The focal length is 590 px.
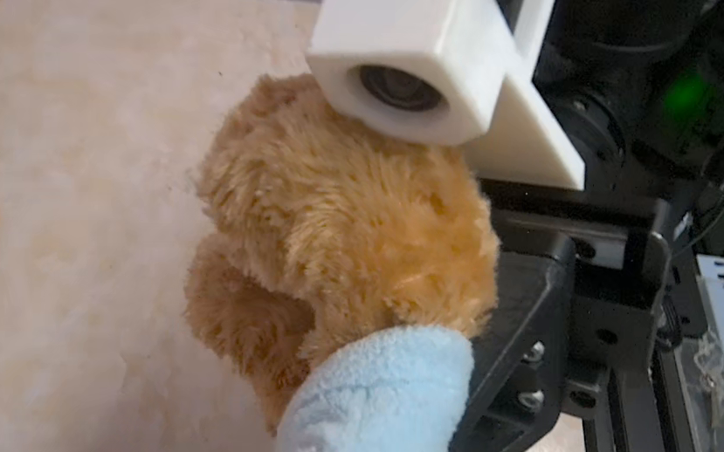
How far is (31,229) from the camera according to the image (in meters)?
0.420

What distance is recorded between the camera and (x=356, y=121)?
0.131 m

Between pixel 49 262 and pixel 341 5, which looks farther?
pixel 49 262

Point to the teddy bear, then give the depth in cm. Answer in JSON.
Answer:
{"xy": [336, 228], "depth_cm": 12.4}

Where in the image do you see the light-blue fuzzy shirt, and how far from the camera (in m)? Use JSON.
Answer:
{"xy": [373, 437], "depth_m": 0.103}

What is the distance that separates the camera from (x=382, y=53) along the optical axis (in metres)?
0.109

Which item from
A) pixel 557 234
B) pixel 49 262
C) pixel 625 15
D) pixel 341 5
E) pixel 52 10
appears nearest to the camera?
pixel 341 5

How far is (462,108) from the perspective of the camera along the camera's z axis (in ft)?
0.380

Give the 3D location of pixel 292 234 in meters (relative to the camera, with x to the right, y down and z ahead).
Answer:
(-0.015, 0.002, 0.126)

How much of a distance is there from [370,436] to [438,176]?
0.056 metres

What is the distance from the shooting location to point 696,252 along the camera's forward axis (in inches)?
17.64

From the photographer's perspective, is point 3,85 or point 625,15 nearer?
point 625,15

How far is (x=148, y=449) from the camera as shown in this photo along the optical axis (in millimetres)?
322

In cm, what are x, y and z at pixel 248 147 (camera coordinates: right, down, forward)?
(-2.6, -1.6, 13.3)

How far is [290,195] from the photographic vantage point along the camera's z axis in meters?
0.126

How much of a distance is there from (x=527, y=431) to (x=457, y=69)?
0.365 feet

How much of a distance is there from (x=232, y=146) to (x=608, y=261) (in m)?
0.104

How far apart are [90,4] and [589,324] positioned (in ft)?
1.996

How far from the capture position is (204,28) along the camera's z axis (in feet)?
1.961
